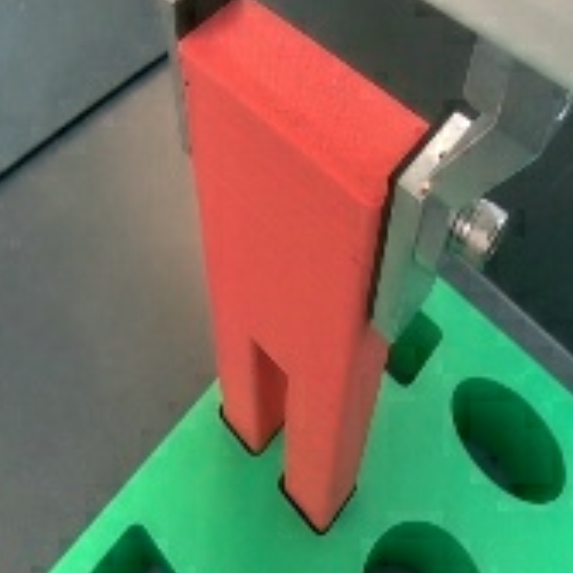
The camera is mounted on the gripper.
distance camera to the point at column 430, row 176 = 0.108m
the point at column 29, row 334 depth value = 0.327m
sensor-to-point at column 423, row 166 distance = 0.110m
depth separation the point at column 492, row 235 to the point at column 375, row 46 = 0.266m
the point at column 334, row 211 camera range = 0.117m
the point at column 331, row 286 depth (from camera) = 0.132m
